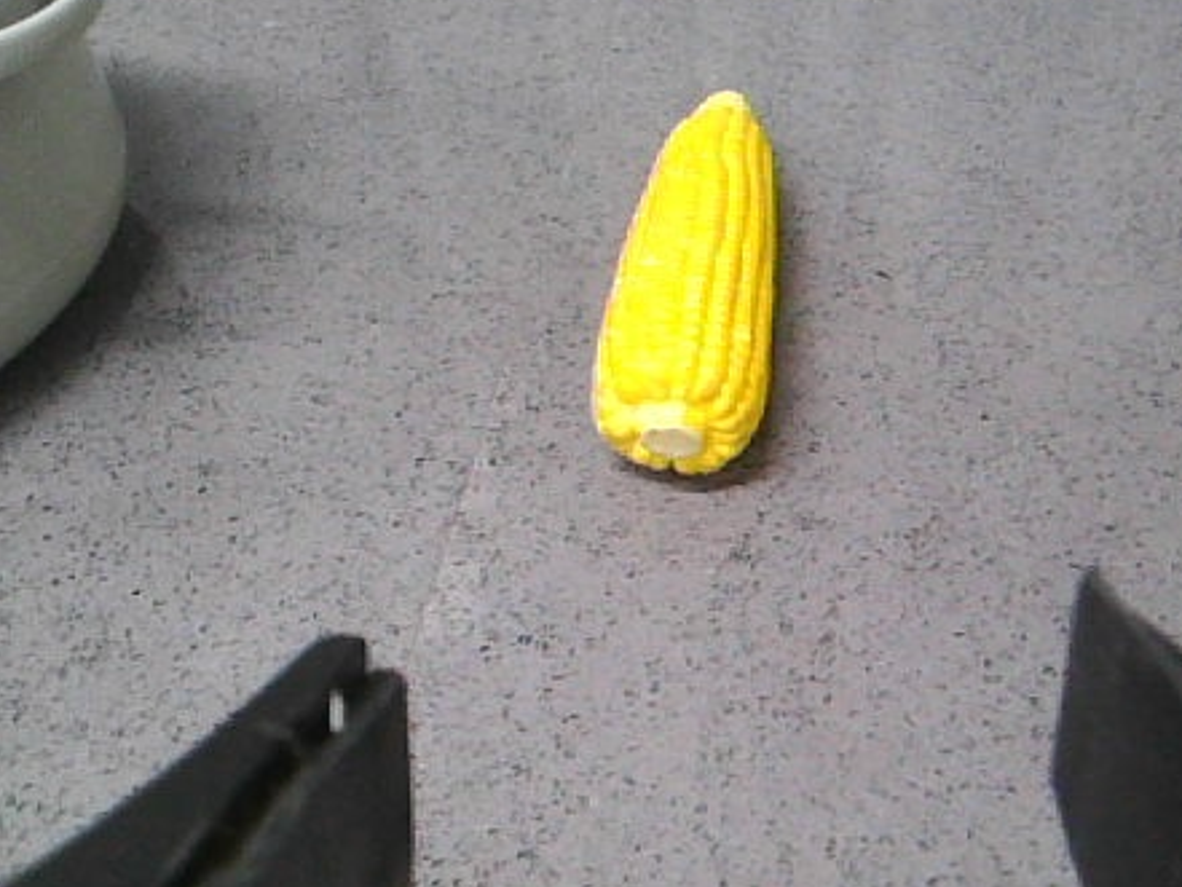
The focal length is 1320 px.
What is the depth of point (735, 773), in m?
0.321
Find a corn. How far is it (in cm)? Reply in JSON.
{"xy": [687, 333], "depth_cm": 37.3}
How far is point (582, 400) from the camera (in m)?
0.418
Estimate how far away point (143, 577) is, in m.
0.369
